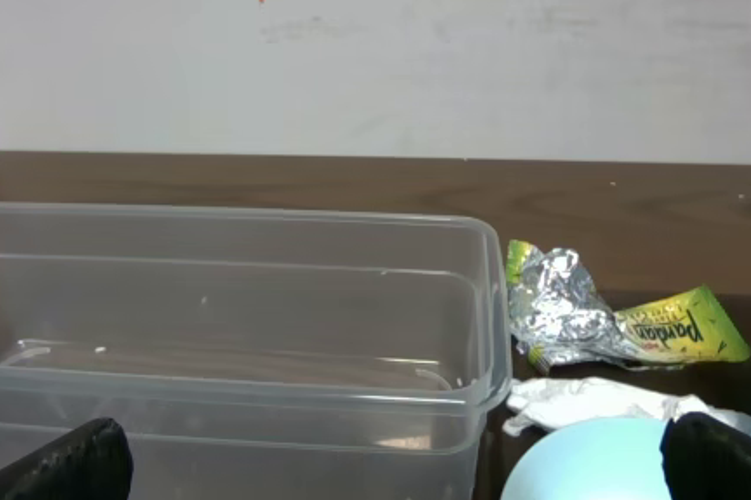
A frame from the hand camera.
Input: The gripper needs to line up with the snack wrapper at (611,315); what side-to-side move does that take?
Output: right: 13.1 centimeters
